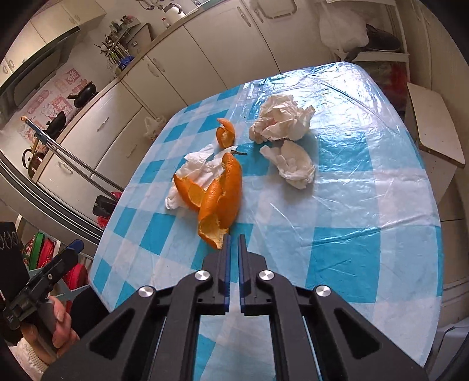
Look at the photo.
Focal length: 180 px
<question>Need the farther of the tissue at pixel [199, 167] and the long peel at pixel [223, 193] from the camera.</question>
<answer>It would be the tissue.</answer>
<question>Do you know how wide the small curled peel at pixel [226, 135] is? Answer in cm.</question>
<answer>The small curled peel at pixel [226, 135]: about 2.9cm.</answer>
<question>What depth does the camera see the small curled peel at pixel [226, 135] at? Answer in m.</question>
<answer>The depth is 0.247m.</answer>
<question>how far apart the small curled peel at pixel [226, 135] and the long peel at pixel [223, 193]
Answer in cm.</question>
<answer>Estimated: 11.2cm.</answer>
